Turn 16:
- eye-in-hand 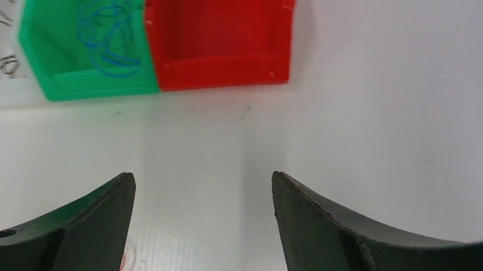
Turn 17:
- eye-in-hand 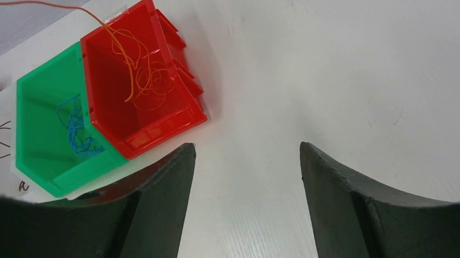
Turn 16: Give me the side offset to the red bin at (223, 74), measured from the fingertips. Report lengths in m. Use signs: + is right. 0.019
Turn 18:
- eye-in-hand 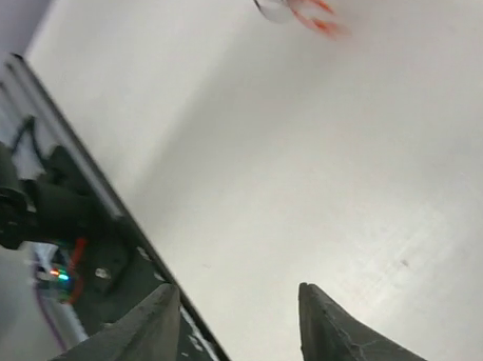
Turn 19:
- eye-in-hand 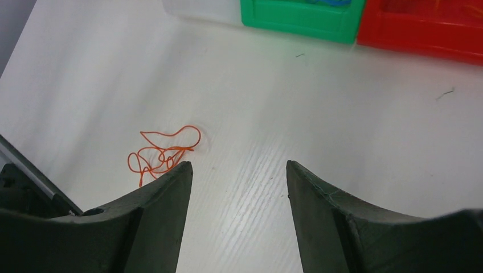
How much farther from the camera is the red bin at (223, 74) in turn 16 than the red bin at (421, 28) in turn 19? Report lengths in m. 0.080
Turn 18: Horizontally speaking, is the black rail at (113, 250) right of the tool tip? no
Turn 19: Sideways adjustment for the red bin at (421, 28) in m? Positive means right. 0.143
